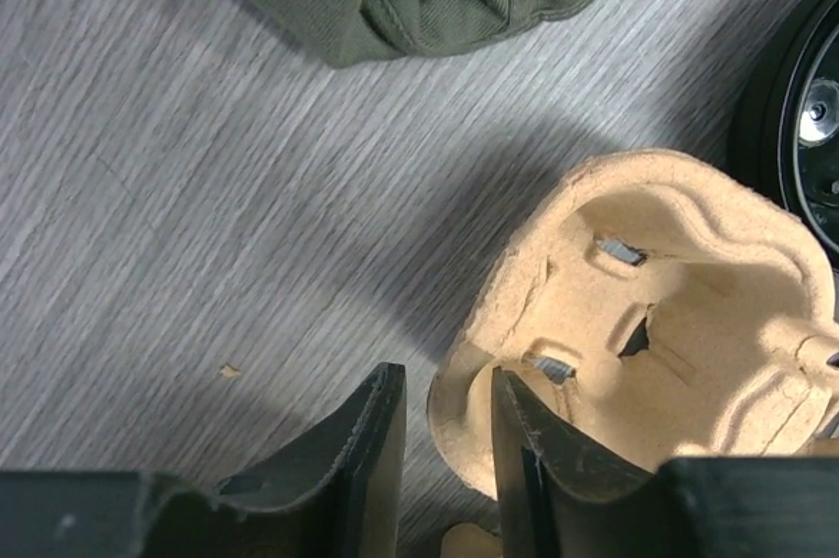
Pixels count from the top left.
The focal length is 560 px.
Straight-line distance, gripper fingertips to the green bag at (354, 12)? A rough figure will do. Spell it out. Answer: Nine centimetres.
